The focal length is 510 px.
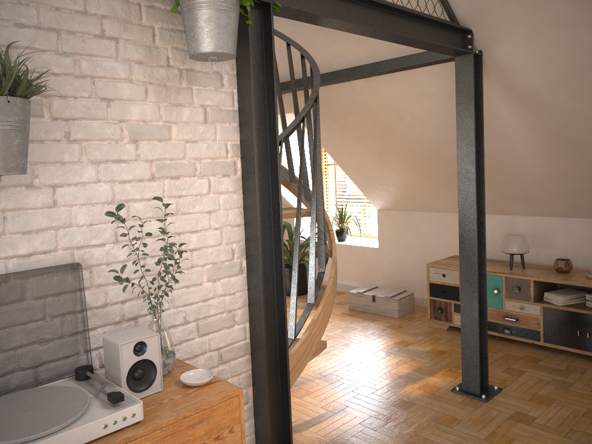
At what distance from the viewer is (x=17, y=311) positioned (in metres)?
1.57

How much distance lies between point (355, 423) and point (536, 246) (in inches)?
105

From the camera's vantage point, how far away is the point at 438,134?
4.45 metres

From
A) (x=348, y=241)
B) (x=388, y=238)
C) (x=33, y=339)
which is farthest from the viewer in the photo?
(x=348, y=241)

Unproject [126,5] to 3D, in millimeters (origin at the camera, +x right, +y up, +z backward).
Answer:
(-601, 690, -1815)

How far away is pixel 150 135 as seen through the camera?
74.4 inches

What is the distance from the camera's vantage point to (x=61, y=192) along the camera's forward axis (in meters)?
1.67

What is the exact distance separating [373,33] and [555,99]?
161 centimetres

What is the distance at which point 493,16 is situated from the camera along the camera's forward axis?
322 centimetres

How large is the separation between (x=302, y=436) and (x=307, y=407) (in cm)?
38

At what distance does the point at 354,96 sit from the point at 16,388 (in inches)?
141

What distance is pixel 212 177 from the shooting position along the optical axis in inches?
82.1

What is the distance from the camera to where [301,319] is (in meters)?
2.77

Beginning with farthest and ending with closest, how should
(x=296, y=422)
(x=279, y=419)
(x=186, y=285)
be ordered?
1. (x=296, y=422)
2. (x=279, y=419)
3. (x=186, y=285)

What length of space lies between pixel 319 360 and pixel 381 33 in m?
2.78

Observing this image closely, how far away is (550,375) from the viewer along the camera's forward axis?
386cm

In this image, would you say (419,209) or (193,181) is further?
(419,209)

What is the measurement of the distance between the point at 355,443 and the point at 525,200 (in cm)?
281

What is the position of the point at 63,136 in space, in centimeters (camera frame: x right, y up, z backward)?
(-76, 21, -168)

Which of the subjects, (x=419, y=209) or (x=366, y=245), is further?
(x=366, y=245)

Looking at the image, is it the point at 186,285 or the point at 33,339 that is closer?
the point at 33,339

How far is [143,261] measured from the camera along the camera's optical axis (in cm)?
188

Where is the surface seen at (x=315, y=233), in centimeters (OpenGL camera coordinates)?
(11, -19, -288)
